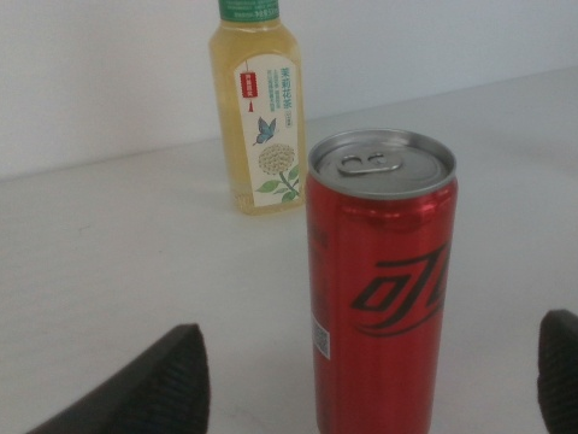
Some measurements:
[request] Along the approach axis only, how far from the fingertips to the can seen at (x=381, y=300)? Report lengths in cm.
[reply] 7.3 centimeters
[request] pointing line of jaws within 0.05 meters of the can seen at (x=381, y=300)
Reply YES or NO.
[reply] YES
